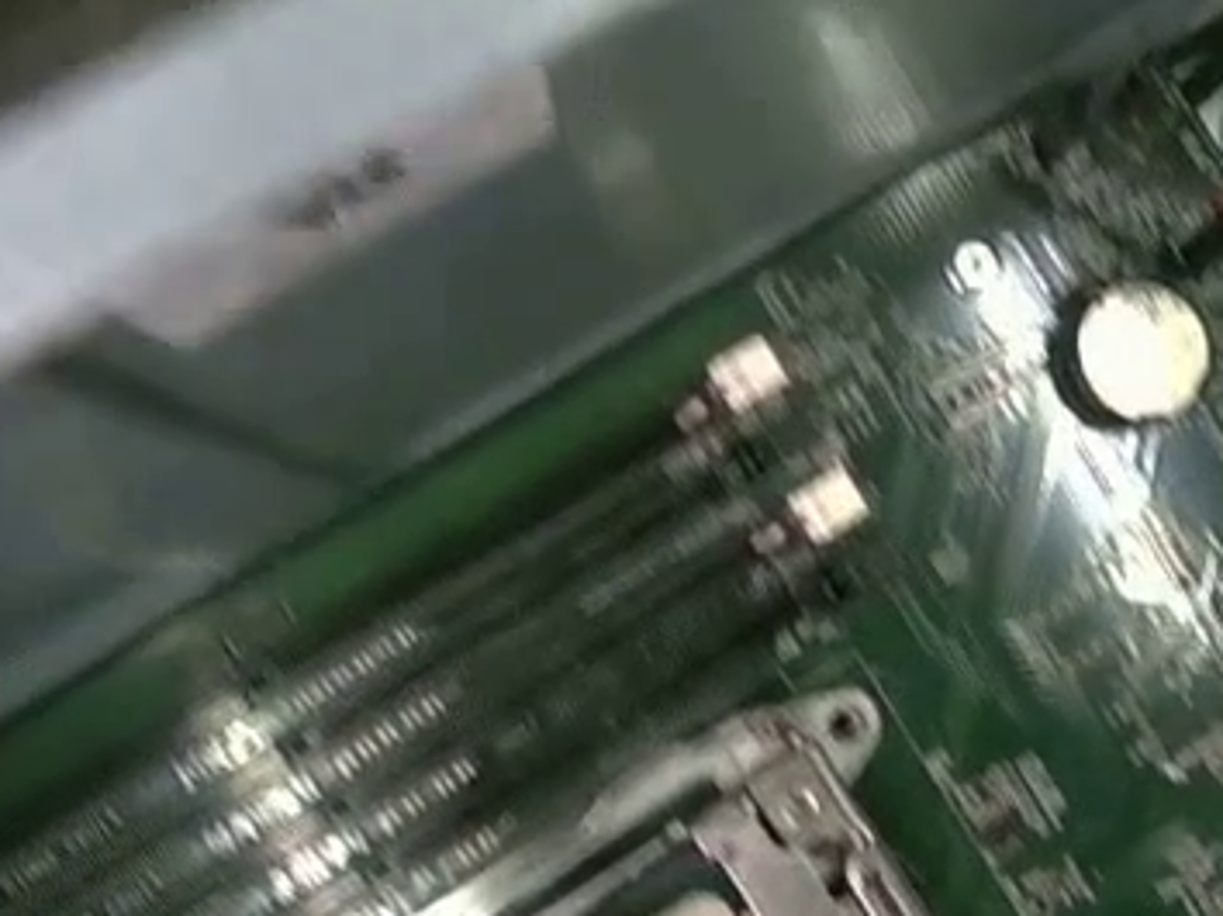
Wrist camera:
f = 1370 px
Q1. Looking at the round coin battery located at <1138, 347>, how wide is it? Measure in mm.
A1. 23 mm

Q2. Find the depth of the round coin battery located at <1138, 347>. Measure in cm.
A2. 20.4 cm

